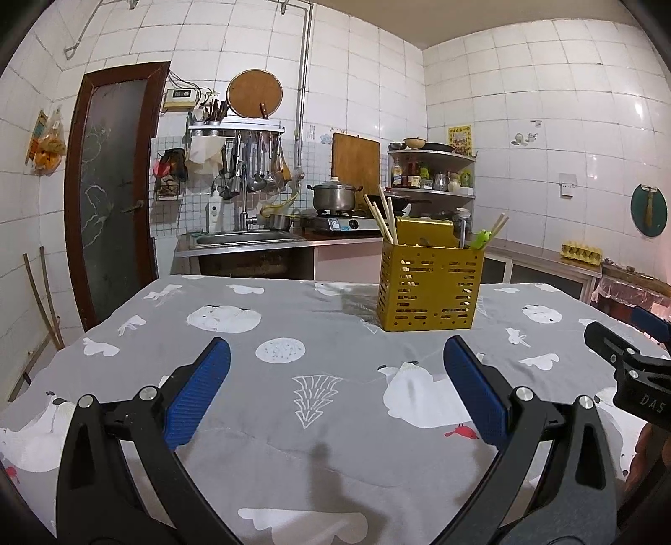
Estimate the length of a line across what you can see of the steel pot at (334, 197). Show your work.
True span ~ 16.7 cm
Edges: (334, 181), (334, 211)
Span in pixels = 211 - 181 = 30 px
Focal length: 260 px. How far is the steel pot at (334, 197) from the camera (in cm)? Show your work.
Depth = focal length * true span / span in pixels = 260 * 16.7 / 30 = 144.7 cm
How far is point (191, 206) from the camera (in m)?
1.34
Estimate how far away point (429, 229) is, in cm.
41.8
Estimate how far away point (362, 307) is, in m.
0.45
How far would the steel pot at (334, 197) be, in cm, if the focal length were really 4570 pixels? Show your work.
Depth = focal length * true span / span in pixels = 4570 * 16.7 / 30 = 2544.0 cm
